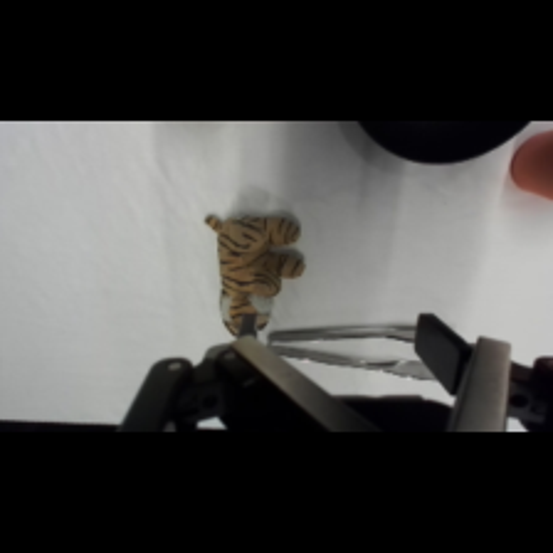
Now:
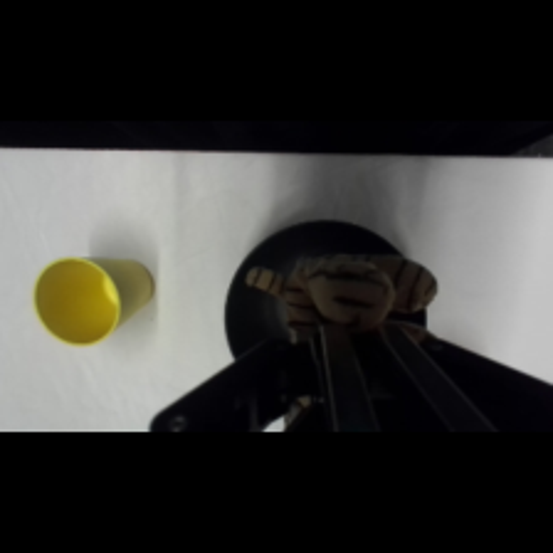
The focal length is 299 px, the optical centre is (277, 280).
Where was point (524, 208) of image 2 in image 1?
out of view
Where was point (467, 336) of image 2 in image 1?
out of view
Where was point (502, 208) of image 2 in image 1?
out of view
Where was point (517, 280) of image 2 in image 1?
out of view
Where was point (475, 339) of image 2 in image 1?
out of view
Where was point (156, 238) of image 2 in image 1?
out of view
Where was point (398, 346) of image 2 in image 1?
on the gripper
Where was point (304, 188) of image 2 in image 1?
out of view
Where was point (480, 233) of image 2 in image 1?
out of view
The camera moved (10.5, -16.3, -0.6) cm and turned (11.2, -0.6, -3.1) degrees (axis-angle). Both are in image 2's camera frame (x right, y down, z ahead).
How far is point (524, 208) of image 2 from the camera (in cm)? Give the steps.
Same point in image 1: out of view, so can't triangulate
Depth by eye ≈ 29.2 cm
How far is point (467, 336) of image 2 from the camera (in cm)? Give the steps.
Same point in image 1: out of view, so can't triangulate
Depth by eye ≈ 31.7 cm
